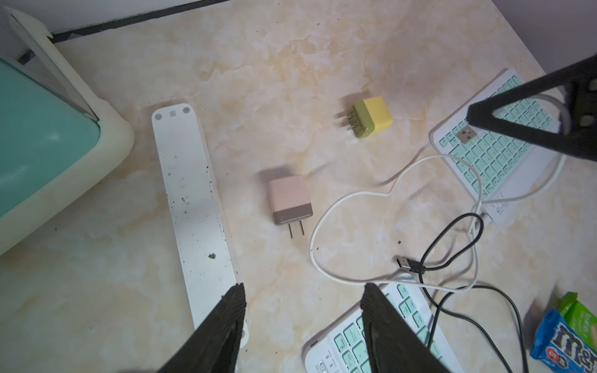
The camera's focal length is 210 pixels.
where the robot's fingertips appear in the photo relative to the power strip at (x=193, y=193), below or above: Below.
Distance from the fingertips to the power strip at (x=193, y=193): 14.9 cm.
